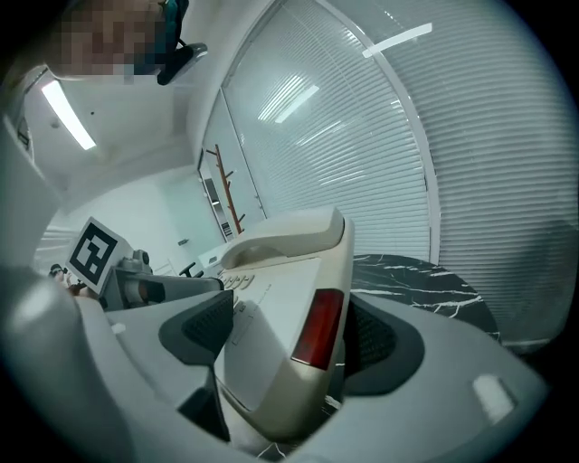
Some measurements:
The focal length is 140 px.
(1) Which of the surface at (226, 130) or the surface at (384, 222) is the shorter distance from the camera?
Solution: the surface at (384, 222)
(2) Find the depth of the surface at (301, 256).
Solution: 9.5cm
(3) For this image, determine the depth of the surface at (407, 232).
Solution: 46.3cm
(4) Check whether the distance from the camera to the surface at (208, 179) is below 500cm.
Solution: yes
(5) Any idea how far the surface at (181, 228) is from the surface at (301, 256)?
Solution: 301.6cm
